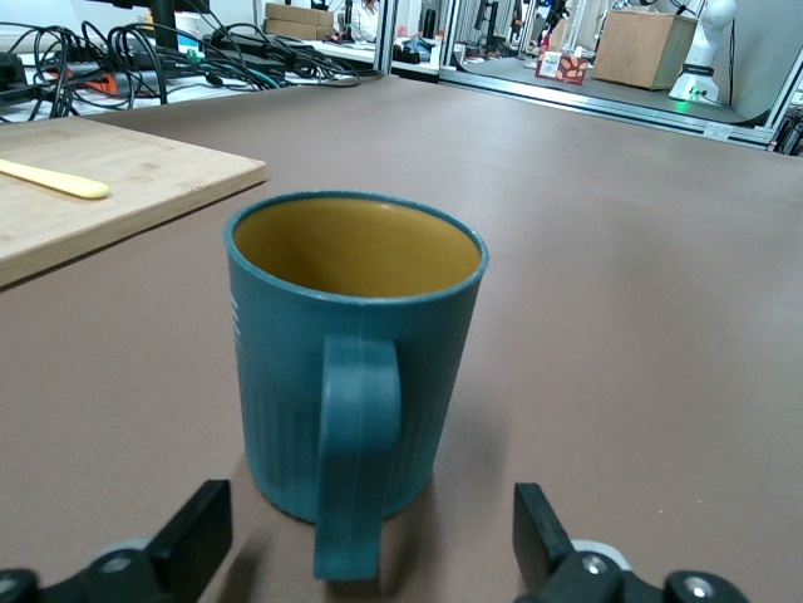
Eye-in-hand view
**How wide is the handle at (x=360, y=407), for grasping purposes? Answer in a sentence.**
I'd put it at 1.7 cm.

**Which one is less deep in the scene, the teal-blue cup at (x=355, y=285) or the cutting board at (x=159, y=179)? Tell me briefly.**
Looks like the teal-blue cup.

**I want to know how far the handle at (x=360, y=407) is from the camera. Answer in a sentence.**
I'd estimate 11.0 cm.

